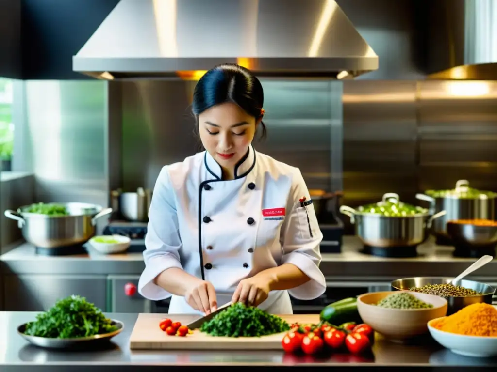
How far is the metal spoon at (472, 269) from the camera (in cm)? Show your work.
Edge pixels: (451, 284), (490, 255)
Physical size across the line of sight ≈ 15.5 cm
Size in the image = √((490 − 451)² + (284 − 255)²) = 49 px
Focal length ≈ 710 px
Distance = focal length × physical size ÷ size in the image = 710 × 15.5 ÷ 49 = 224.6 cm
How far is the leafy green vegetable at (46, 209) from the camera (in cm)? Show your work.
Edge pixels: (25, 210), (68, 212)
Physical size across the line of sight ≈ 23.9 cm
Size in the image = √((68 − 25)² + (212 − 210)²) = 43 px
Distance = focal length × physical size ÷ size in the image = 710 × 23.9 ÷ 43 = 394.6 cm
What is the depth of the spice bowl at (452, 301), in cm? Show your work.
Edge pixels: (391, 289), (492, 301)
Physical size across the line of sight ≈ 32.2 cm
Size in the image = √((492 − 391)² + (301 − 289)²) = 102 px
Distance = focal length × physical size ÷ size in the image = 710 × 32.2 ÷ 102 = 224.1 cm
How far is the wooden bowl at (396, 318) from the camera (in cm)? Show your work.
Edge pixels: (357, 310), (447, 310)
Physical size across the line of sight ≈ 25.1 cm
Size in the image = 447 − 357 = 90 px
Distance = focal length × physical size ÷ size in the image = 710 × 25.1 ÷ 90 = 198.0 cm
